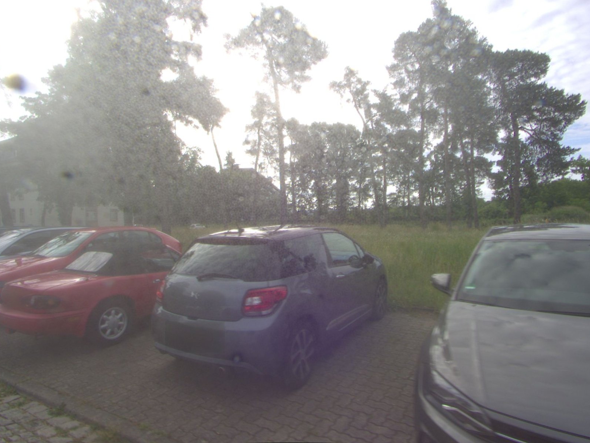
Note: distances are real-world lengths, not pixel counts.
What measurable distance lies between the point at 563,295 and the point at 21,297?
6156 mm

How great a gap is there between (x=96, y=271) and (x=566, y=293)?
5.67 metres

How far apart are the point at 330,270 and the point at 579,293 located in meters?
2.25

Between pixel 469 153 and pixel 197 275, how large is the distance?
5215 cm

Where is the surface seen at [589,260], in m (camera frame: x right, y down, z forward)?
(2.16, 0.27, 2.68)

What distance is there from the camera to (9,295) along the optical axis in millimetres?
4465

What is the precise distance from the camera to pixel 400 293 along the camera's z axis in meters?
6.45

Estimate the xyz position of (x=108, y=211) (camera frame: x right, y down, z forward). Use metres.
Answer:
(-34.16, -1.72, 65.80)

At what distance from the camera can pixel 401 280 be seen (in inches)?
273

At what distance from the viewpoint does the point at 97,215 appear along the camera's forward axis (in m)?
64.0

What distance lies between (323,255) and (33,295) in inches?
132

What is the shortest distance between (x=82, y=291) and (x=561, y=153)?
44713 mm

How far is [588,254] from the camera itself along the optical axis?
264 centimetres

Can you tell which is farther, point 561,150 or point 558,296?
point 561,150

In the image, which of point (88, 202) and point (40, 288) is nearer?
point (40, 288)

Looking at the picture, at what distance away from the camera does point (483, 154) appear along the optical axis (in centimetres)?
4416

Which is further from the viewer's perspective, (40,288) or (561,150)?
(561,150)

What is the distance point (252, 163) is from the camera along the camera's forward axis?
62.1 meters

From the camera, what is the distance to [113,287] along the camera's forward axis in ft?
15.1

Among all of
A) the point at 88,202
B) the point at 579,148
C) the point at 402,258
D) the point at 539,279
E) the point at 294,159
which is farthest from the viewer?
the point at 294,159

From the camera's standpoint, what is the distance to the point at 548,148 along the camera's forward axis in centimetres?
3822

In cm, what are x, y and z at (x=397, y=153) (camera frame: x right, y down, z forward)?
(1549, -990, 5527)

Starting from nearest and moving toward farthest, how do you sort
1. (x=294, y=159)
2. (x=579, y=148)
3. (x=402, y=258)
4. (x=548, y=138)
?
(x=402, y=258) → (x=579, y=148) → (x=548, y=138) → (x=294, y=159)
